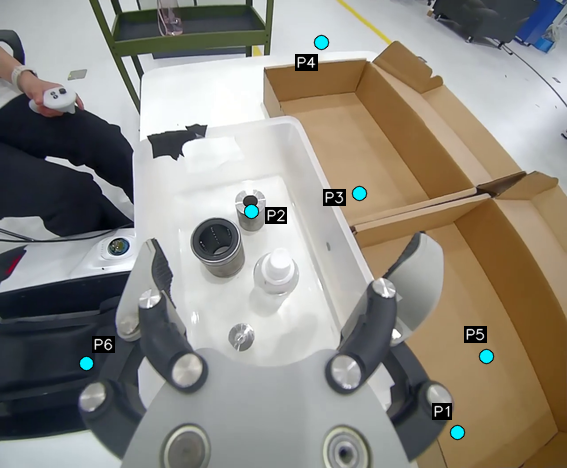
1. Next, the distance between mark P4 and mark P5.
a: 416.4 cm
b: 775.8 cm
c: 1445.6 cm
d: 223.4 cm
d
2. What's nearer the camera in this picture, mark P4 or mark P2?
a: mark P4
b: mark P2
b
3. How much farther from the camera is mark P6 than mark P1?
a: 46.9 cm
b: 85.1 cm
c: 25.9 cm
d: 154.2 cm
c
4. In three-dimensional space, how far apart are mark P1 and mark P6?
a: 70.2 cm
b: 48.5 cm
a
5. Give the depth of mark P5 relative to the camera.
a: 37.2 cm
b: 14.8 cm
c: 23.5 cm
c
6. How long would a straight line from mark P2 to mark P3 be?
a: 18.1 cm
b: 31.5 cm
a
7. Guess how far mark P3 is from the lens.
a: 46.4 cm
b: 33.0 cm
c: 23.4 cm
b
